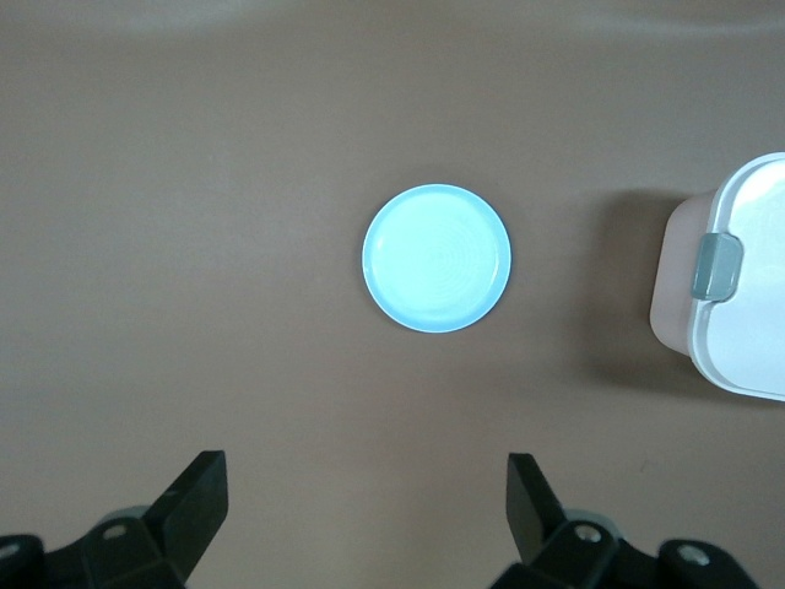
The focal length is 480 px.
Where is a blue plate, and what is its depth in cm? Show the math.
Position in the image: (437, 258)
Endpoints: (436, 184), (436, 333)
Span in pixels = 333 - 184 = 149 px
Real span ~ 18.7 cm
Depth = focal length * real span / span in pixels = 480 * 18.7 / 149 = 60.2 cm
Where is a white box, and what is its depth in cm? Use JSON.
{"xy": [751, 319], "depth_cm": 45.9}
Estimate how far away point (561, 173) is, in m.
0.603
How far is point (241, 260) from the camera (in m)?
0.621
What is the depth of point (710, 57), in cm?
58.7
